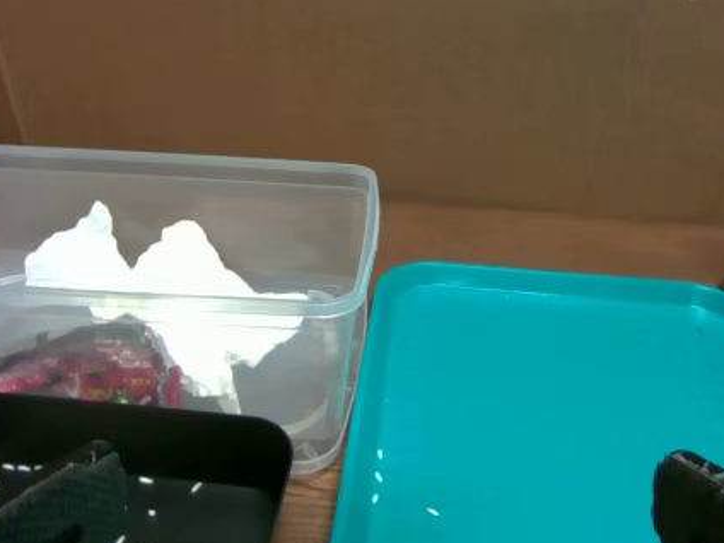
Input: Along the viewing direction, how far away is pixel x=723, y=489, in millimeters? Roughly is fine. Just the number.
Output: 75
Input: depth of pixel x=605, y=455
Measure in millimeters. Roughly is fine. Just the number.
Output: 308
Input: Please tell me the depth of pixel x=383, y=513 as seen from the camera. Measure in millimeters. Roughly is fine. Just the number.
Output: 275
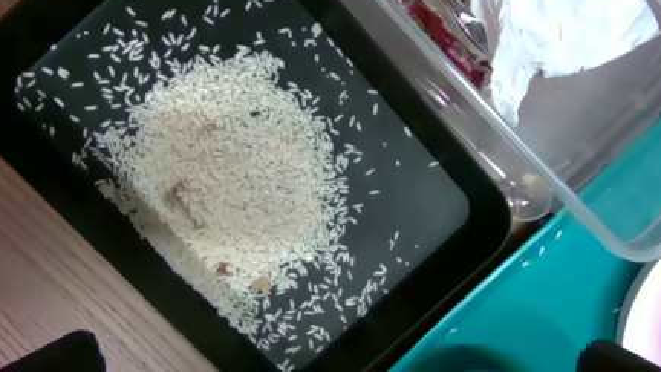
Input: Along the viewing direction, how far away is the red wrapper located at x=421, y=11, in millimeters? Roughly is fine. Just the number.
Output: 272
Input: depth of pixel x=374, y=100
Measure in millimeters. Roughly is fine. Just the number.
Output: 311
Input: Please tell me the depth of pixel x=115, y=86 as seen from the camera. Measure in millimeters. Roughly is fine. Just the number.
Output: 299
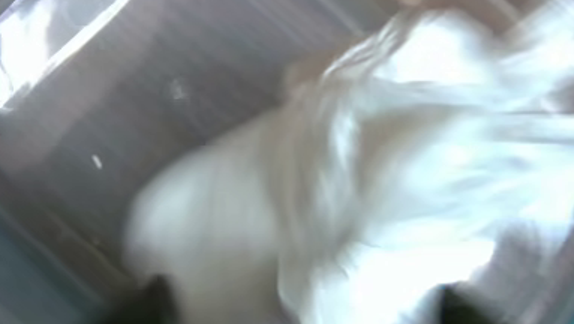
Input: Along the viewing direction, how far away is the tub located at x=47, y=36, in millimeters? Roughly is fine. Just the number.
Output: 234
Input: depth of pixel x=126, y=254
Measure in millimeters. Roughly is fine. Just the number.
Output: 231
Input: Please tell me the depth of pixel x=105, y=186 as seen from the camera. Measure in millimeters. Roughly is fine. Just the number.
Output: 232
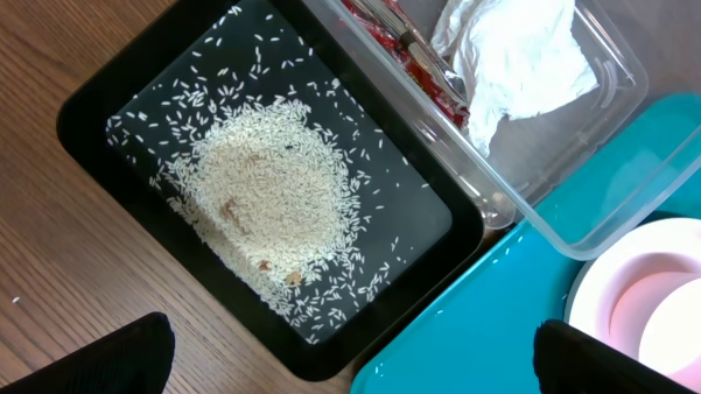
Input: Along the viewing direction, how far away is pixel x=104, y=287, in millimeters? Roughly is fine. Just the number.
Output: 310
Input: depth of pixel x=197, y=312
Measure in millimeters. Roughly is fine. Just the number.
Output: 317
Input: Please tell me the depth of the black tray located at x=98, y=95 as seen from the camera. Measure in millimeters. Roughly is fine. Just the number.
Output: 270
